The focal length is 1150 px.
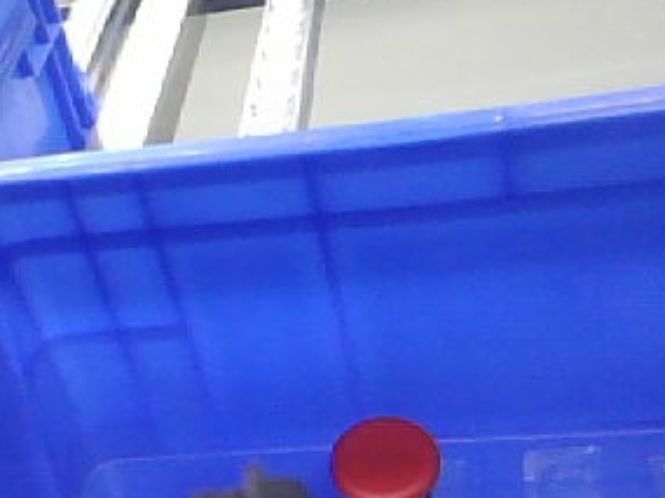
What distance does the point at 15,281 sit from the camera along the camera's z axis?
1.484ft

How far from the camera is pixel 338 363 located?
18.72 inches

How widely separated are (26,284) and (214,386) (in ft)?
0.300

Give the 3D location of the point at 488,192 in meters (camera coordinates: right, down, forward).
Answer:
(0.055, -0.020, 0.419)

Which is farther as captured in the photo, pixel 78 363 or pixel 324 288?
pixel 78 363

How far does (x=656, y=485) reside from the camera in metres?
0.472

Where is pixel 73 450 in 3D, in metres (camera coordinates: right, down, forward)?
(-0.114, 0.089, 0.500)

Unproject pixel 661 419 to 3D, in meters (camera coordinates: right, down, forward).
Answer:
(0.133, 0.070, 0.486)

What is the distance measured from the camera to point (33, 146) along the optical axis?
0.661m

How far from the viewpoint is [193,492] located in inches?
19.67

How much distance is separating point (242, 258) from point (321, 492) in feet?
0.378

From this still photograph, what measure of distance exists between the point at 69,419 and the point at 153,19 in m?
0.460

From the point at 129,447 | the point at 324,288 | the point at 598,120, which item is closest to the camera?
the point at 598,120

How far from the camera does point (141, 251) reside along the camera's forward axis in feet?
1.457

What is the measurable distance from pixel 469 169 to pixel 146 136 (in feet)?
1.235

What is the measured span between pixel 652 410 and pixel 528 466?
54 mm

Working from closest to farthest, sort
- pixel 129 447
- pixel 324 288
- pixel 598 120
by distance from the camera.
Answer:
pixel 598 120, pixel 324 288, pixel 129 447

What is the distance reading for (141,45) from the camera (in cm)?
84.6

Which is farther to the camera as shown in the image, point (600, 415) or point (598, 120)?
point (600, 415)

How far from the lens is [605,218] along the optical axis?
0.424 metres

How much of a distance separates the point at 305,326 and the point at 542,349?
0.093 m

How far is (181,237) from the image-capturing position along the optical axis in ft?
1.437

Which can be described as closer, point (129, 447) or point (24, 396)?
point (24, 396)
